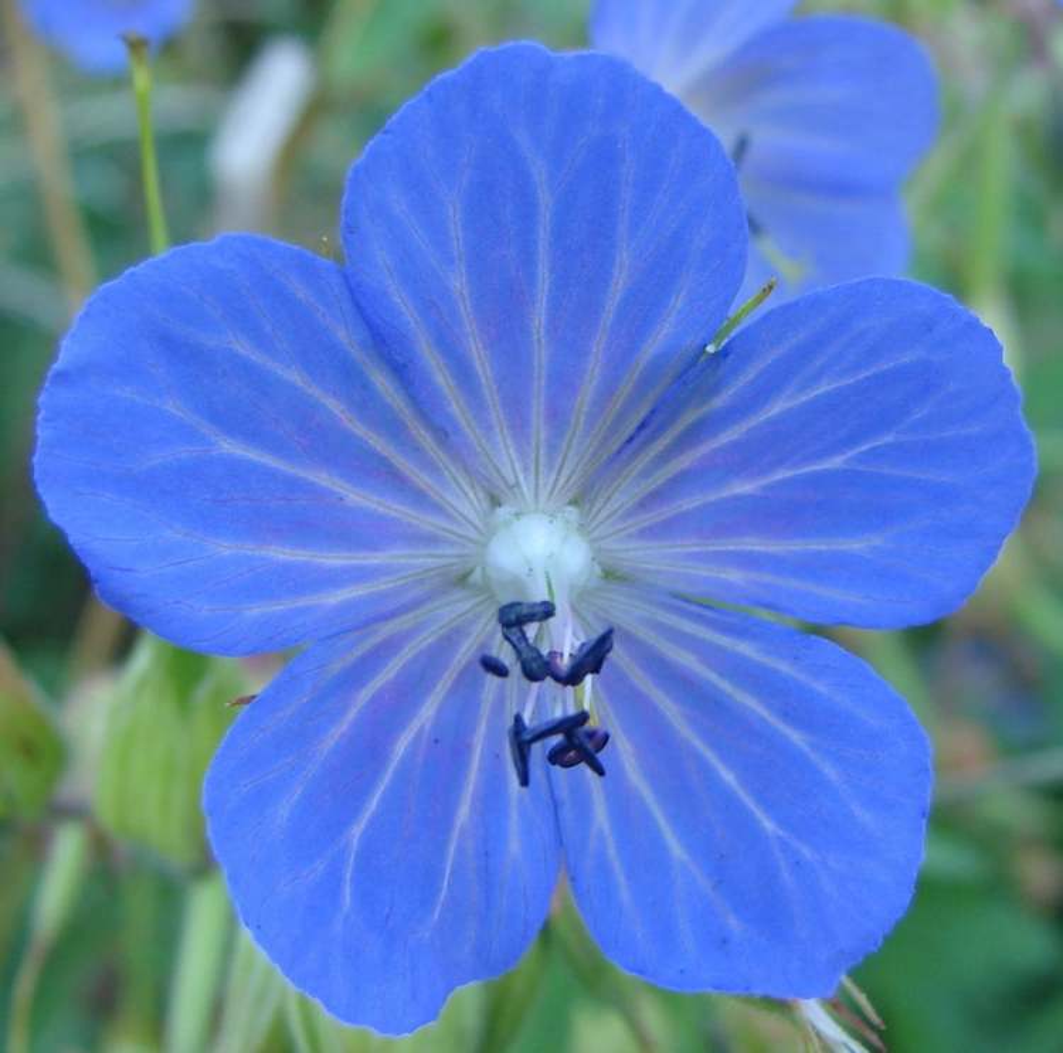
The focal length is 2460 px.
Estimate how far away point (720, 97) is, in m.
0.13
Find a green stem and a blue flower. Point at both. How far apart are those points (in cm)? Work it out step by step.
Green stem: at (148, 142), depth ≈ 10.9 cm
Blue flower: at (532, 547), depth ≈ 10.5 cm
Gap across the image ≈ 2.5 cm
Depth gap = 10.9 - 10.5 = 0.4 cm
Distance = √(gap across the image² + depth gap²) = √(2.5² + 0.4²) = 2.5 cm
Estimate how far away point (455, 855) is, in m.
0.10
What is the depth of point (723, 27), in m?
0.12
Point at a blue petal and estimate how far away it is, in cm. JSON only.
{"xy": [543, 252], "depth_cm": 9.8}
